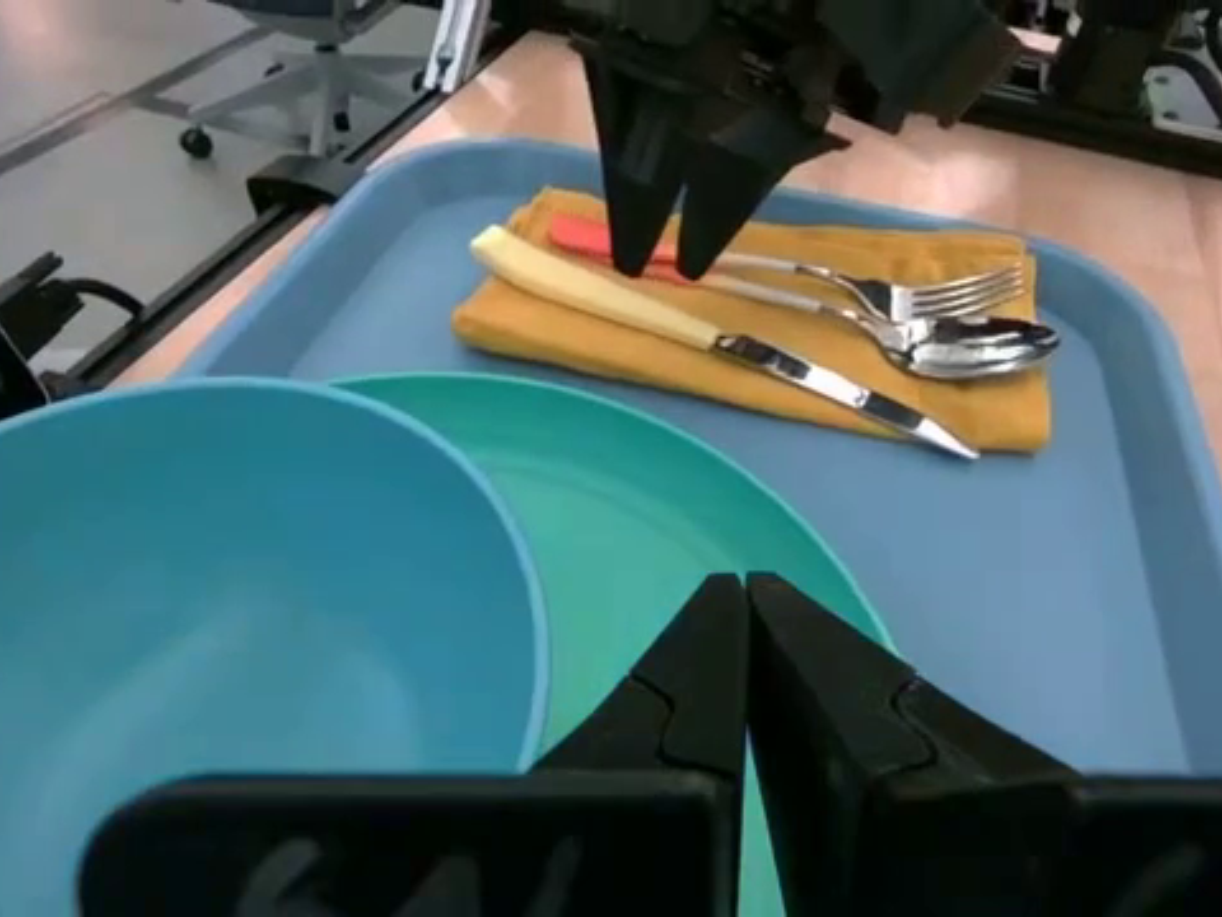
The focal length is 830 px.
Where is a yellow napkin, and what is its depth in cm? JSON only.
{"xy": [510, 322], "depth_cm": 31.9}
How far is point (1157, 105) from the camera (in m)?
0.49
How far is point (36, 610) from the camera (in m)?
0.18
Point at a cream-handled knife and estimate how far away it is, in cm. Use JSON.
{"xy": [528, 266], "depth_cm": 33.9}
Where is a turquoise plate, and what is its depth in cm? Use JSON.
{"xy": [645, 513], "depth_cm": 26.0}
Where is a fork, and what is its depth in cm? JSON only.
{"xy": [963, 296], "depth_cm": 34.7}
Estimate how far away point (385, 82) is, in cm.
206.7
